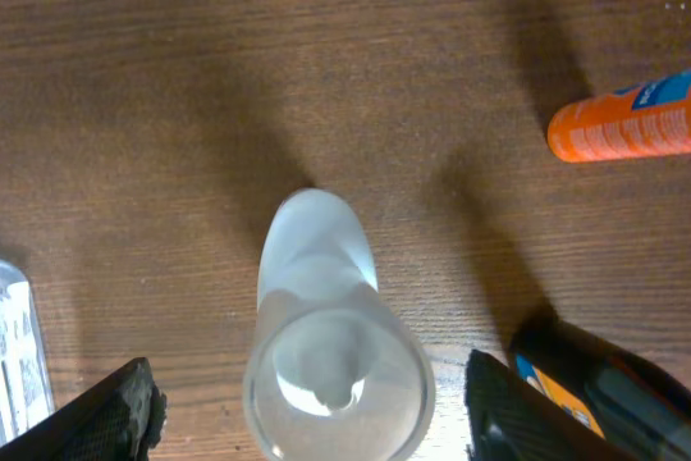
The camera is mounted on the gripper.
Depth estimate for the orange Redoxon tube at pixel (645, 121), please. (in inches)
Approximately 5.5 inches.
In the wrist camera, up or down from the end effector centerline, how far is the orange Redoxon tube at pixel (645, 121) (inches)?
1.8 inches up.
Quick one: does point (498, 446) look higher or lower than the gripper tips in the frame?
Lower.
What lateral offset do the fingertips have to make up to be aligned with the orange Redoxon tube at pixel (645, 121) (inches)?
4.7 inches right.
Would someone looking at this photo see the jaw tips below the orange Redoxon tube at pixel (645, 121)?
Yes.
